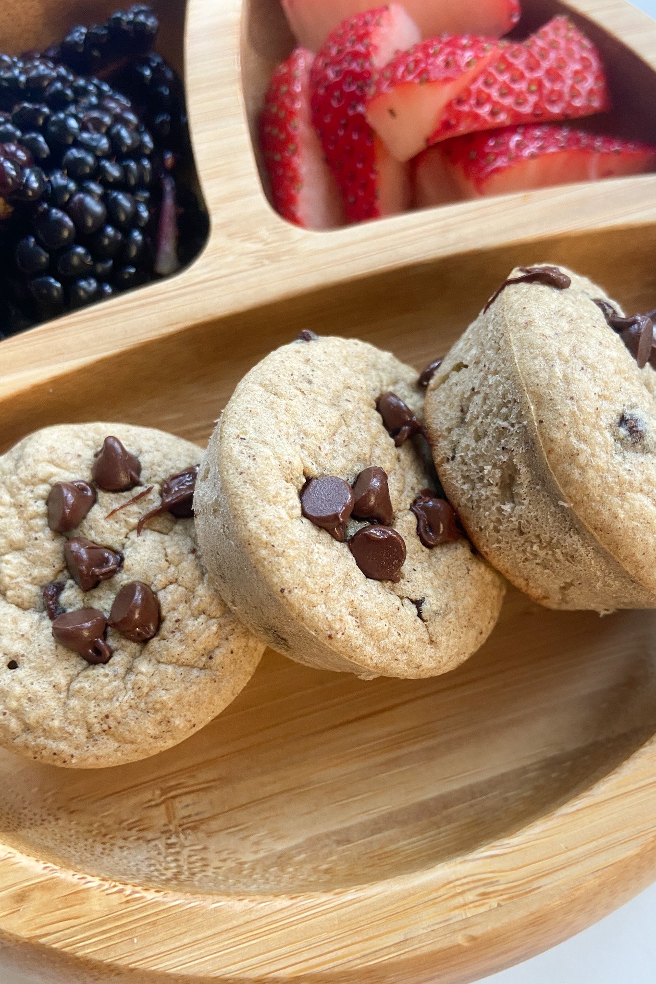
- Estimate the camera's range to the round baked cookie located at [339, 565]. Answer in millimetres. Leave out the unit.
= 111
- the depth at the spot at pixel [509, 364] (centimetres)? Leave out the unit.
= 11.4
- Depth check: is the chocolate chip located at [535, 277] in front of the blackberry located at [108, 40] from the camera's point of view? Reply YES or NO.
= YES
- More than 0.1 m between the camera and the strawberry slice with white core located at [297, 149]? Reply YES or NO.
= YES
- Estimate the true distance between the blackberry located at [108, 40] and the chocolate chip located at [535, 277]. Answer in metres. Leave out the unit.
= 0.086
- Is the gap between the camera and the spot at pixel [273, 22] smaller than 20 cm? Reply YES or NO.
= YES
